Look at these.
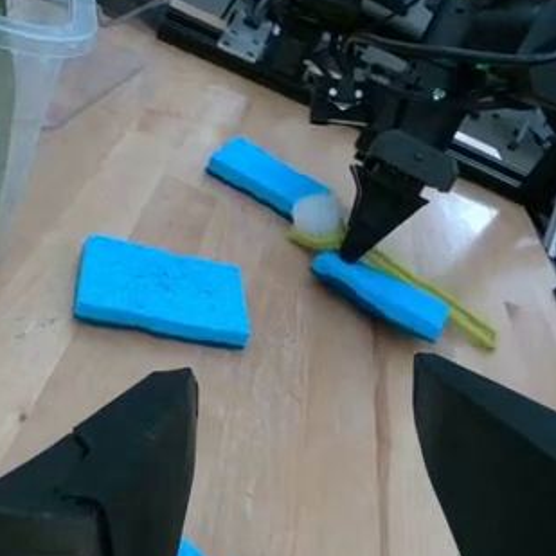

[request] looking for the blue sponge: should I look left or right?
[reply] Left.
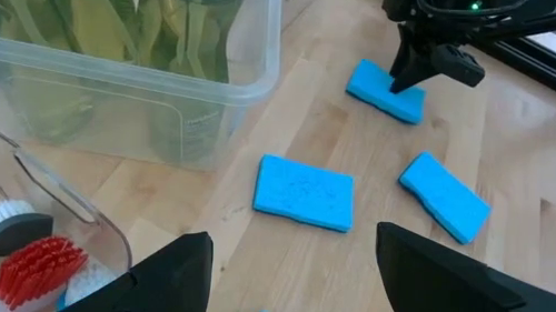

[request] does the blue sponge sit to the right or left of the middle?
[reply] Right.
